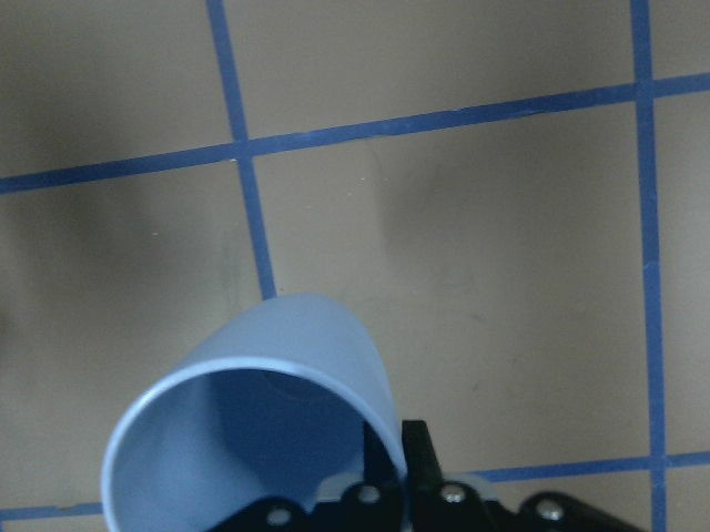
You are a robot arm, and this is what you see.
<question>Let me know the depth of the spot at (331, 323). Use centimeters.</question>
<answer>It's about 21.6 centimeters away.</answer>
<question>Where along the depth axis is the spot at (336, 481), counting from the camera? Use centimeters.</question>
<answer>Looks like 13.3 centimeters.</answer>
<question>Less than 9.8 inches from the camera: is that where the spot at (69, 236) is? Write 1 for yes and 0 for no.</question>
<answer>0</answer>
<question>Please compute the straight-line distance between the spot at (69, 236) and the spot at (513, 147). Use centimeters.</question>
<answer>approx 28.0 centimeters</answer>
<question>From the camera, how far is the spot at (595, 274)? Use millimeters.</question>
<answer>The camera is 312 millimeters from the spot at (595, 274).</answer>
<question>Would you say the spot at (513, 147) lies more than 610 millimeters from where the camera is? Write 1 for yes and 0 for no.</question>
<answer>0</answer>
